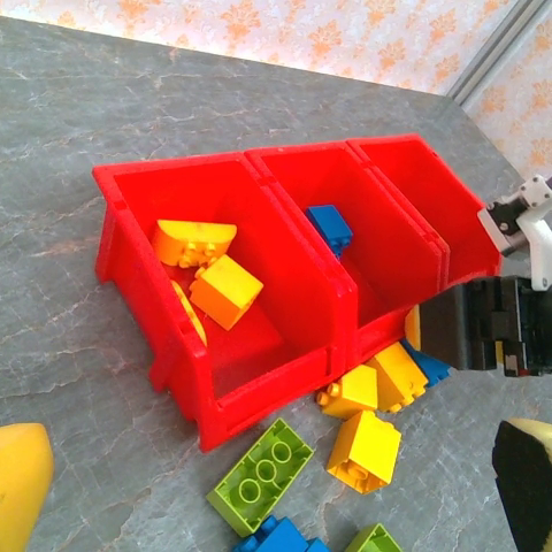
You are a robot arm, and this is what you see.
**Is it true that the green brick at (244,497) is closer to the camera than the blue lego at (327,219)?
A: no
B: yes**
B: yes

**Is it wrong to say the blue lego at (327,219) isn't to the right of the green brick at (244,497)?
A: no
B: yes**
B: yes

**A gripper starting at the camera moves straight at a fixed speed. Which of the blue lego at (327,219) or the green brick at (244,497) takes less time to reach?
A: the blue lego
B: the green brick**
B: the green brick

**From the camera's view, is the claim 'the blue lego at (327,219) is not right of the green brick at (244,497)' mistaken?
A: yes
B: no**
A: yes

